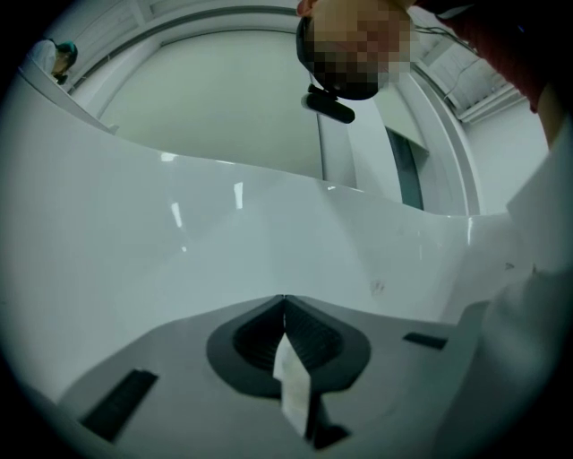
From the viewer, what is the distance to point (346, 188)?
288mm

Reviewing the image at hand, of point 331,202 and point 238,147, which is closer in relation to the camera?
point 331,202

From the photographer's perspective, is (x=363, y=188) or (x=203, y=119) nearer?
(x=363, y=188)

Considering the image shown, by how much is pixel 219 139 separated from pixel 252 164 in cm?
17.7

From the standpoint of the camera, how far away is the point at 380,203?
30.4 cm

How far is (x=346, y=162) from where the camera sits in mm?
410

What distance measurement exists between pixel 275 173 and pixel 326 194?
0.115m

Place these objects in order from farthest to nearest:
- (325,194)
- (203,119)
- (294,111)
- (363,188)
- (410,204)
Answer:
(410,204) > (294,111) > (203,119) > (363,188) > (325,194)

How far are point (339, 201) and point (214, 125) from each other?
22.54 inches

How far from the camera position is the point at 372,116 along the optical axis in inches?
15.42

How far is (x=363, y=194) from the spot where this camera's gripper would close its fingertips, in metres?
0.291

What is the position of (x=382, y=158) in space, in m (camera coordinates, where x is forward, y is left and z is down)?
(0.376, -0.333, -0.245)

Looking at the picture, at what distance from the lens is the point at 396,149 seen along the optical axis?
3.374ft

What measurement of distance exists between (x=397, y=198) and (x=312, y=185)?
0.332 metres

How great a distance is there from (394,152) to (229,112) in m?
1.503

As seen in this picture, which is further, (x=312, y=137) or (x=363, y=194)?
(x=312, y=137)

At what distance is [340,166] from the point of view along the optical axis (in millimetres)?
445

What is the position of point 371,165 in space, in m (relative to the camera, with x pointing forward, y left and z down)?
(0.361, -0.267, -0.201)

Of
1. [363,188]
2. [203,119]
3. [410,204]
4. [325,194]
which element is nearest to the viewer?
[325,194]

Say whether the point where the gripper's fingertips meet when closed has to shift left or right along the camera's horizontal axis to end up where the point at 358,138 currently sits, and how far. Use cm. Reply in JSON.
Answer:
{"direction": "right", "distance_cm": 23.0}

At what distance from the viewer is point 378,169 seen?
36.6 cm

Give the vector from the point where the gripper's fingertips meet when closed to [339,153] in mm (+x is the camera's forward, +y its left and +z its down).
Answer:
(335, -191, -334)

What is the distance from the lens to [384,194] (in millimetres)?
361

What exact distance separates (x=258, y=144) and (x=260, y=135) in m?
0.046

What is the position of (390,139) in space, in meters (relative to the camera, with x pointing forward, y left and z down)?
(1.057, -1.105, -0.949)

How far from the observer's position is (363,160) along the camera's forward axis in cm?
35.7
